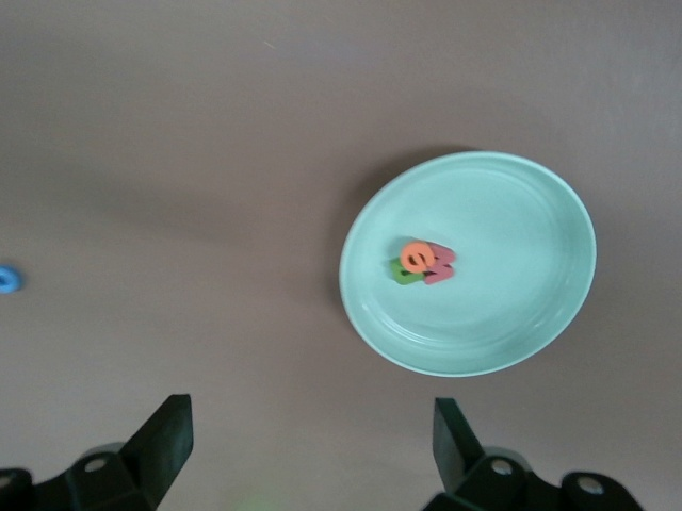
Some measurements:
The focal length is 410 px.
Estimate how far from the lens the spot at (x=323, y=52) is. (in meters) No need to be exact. Estimated at 0.28 meters.
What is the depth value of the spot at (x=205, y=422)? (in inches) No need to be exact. Approximately 17 inches.
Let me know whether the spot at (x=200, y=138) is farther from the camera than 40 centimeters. no
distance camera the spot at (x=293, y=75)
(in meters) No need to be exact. I'd estimate 0.29 meters.
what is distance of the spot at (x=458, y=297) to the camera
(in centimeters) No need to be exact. Close to 36 centimeters.
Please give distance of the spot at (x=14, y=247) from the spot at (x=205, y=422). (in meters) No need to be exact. Just about 0.24 meters.
